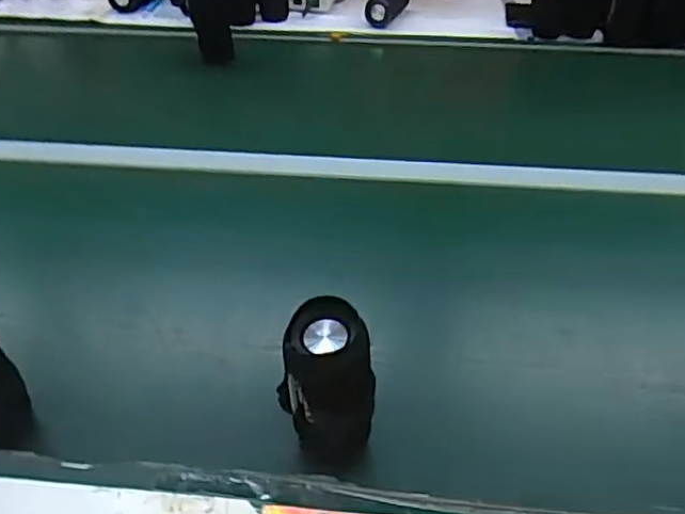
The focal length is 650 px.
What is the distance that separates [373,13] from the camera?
1.412 meters

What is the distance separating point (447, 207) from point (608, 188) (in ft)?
0.760

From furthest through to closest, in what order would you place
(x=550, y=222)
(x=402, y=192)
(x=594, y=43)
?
(x=594, y=43), (x=402, y=192), (x=550, y=222)

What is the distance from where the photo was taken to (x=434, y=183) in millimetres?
1019

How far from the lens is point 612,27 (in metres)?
1.368

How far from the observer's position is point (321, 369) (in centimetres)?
48.0

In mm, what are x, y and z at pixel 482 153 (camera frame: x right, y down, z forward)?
(364, -270, 1700)

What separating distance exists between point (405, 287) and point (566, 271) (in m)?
0.245

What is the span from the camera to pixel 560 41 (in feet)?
4.597

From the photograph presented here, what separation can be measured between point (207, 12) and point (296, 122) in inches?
16.04

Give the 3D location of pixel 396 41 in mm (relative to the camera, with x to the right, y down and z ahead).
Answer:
(122, -493, 1485)

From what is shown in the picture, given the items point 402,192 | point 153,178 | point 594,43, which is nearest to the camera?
point 402,192

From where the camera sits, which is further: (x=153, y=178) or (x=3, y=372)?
(x=153, y=178)

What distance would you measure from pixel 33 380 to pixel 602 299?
3.787 feet

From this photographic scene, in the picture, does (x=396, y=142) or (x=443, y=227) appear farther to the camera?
(x=396, y=142)

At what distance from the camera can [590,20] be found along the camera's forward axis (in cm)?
137.5

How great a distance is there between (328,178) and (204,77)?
59.0cm

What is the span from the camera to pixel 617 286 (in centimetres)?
87.5

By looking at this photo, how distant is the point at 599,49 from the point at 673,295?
0.744m

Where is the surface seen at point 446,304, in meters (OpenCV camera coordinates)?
(0.161, 0.074, 1.011)

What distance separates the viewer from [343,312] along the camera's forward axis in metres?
0.485

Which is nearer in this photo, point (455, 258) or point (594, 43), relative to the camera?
point (455, 258)

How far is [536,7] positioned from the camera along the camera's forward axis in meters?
1.404
